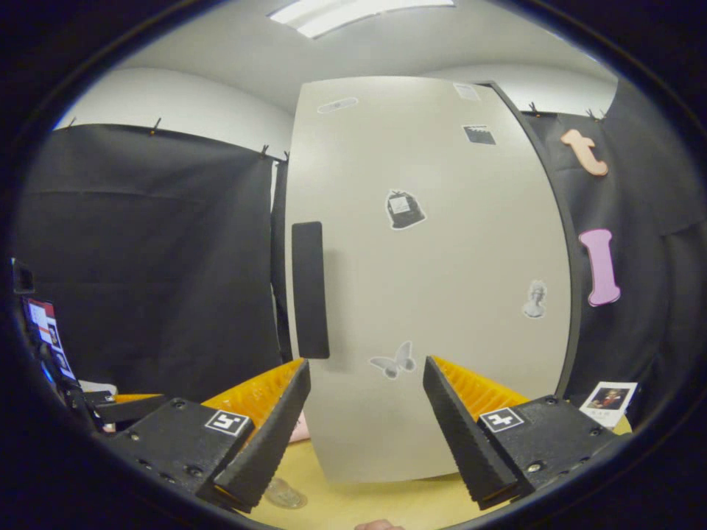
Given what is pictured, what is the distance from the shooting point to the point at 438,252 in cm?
29.4

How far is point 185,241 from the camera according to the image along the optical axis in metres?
0.794

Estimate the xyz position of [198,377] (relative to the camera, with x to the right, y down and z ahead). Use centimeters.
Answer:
(-65.5, 52.4, 72.1)

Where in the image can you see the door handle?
(309, 289)

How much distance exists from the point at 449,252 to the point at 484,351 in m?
0.159

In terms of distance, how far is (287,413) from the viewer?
0.317 feet

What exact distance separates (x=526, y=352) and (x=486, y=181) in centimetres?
28.3

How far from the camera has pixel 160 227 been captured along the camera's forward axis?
2.291ft

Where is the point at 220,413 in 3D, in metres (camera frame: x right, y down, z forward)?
(-0.057, 0.070, 0.069)

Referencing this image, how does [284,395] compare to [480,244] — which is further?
[480,244]

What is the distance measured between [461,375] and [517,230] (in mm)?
254

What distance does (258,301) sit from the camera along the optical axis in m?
1.022

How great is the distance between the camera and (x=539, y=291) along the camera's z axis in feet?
0.793

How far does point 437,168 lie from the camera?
312mm

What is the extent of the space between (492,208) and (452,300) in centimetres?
15.6

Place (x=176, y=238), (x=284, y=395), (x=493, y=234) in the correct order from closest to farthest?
(x=284, y=395)
(x=493, y=234)
(x=176, y=238)

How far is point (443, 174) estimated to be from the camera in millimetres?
307

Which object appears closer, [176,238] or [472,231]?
[472,231]
